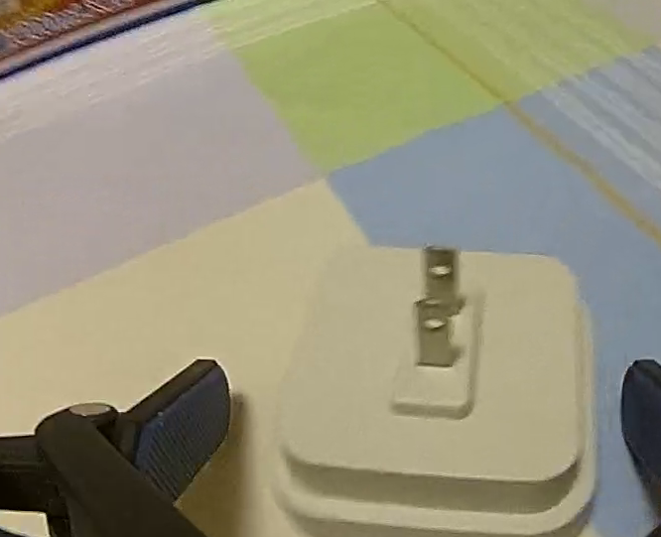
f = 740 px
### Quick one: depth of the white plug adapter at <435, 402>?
about 131mm

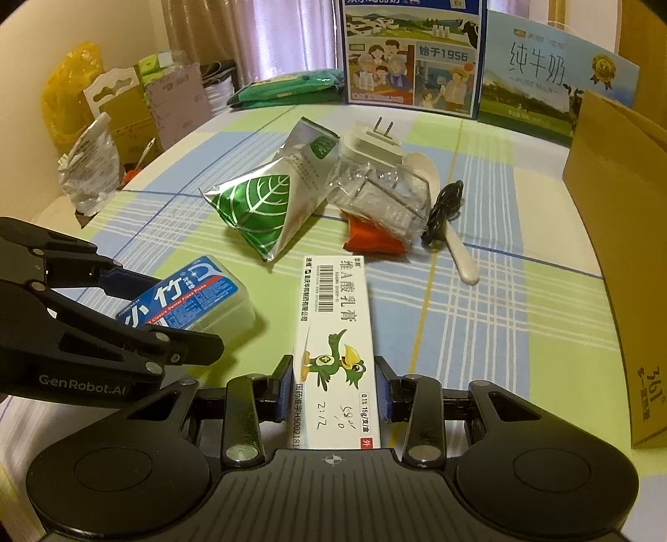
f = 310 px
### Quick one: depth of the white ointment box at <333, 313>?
about 149mm

